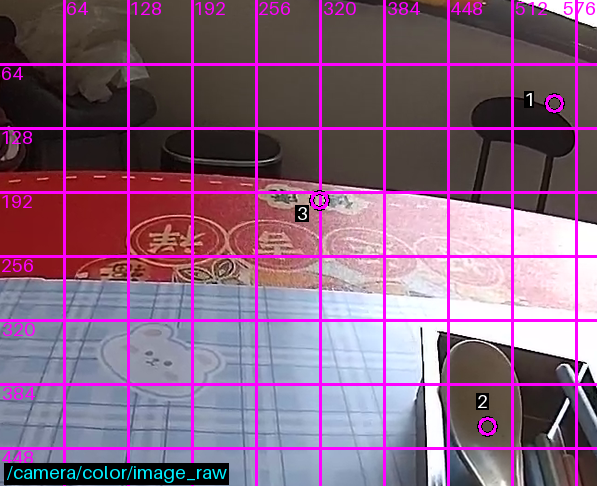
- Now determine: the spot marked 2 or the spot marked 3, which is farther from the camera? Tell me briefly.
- The spot marked 3 sits farther back.
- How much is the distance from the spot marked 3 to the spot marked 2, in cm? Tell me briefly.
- Approximately 32.9 centimetres.
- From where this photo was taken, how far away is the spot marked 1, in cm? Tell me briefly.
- 126.7 centimetres from the camera.
